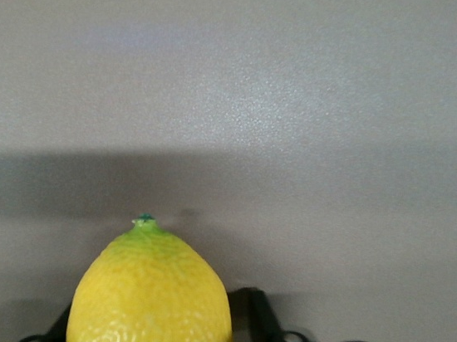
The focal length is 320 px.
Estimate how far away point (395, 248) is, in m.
0.15
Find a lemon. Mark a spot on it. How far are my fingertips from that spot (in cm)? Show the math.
Where the fingertips would meet: at (171, 300), depth ≈ 16.4 cm
Lemon: at (149, 315), depth ≈ 9.5 cm
Forward = object depth − fingertip depth = 9.5 − 16.4 = -6.9 cm
Right of the fingertips ≈ -0.2 cm
Down from the fingertips ≈ -2.1 cm
Straight-line distance = √(forward² + right² + down²) = √((-6.9)² + (-0.2)² + (-2.1)²) = 7.2 cm
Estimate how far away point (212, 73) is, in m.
0.14
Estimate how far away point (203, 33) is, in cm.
13.4
